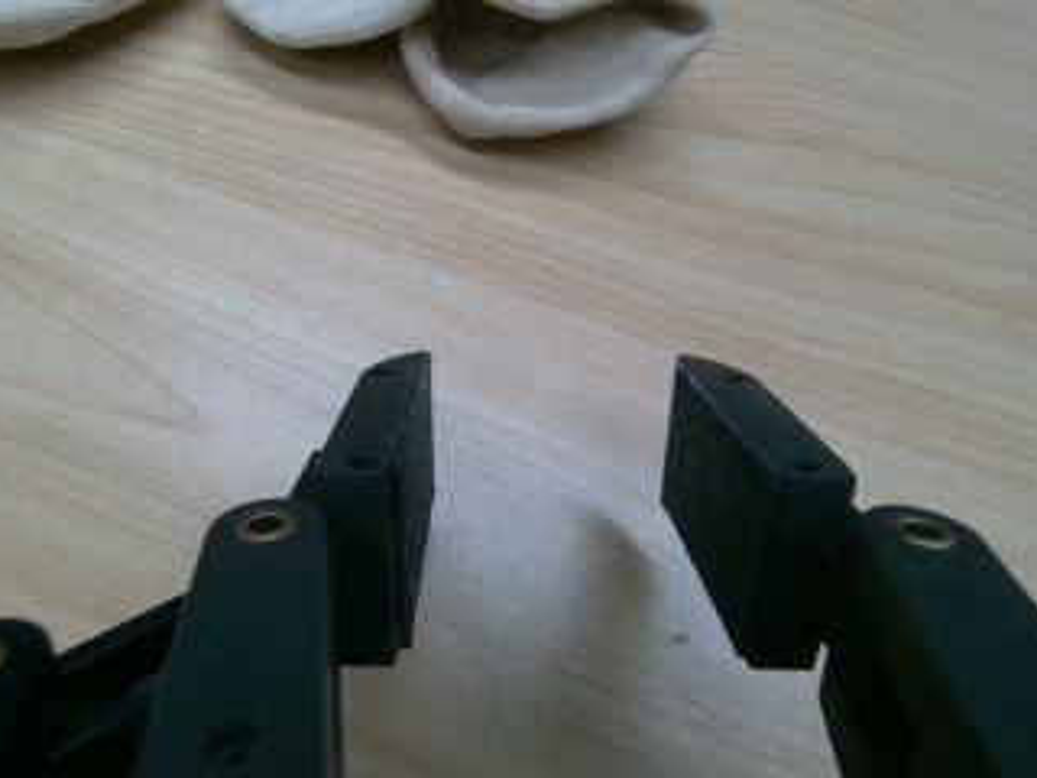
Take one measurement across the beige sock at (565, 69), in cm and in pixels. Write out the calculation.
True size ≈ 5.9 cm
Opposite edges: (409, 69), (678, 69)
Size in the image = 678 − 409 = 269 px
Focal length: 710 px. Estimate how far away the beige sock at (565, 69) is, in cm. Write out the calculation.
Distance from the camera = focal length × true size / size in the image = 710 × 5.9 / 269 = 15.6 cm
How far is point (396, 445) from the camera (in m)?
0.076
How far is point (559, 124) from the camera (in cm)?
15.4
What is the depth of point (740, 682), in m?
0.108
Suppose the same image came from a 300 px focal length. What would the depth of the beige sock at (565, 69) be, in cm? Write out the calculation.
Distance from the camera = focal length × true size / size in the image = 300 × 5.9 / 269 = 6.6 cm
